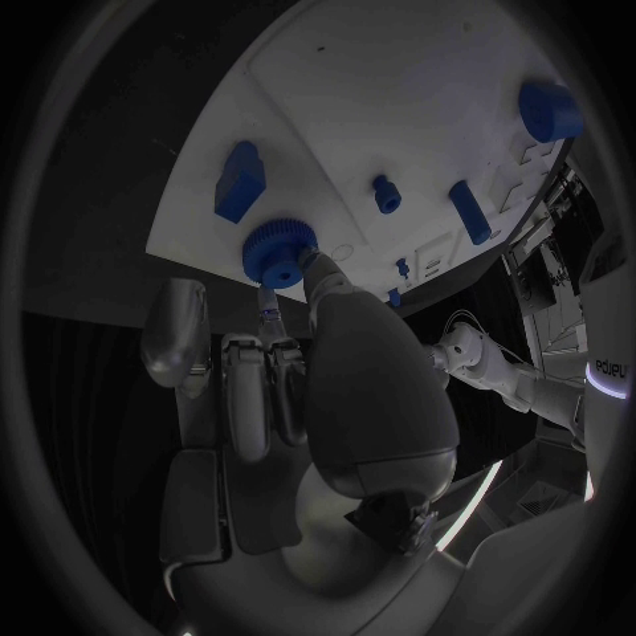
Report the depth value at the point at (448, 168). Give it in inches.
That's 3.1 inches.
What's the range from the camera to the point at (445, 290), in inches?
Maybe 18.5 inches.
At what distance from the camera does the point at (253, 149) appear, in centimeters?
The point at (253, 149) sits about 6.4 centimeters away.
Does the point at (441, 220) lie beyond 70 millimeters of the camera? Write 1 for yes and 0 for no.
1
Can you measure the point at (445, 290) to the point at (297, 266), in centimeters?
Just about 55.4 centimeters.
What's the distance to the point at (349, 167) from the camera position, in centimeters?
7.5 centimeters or so.
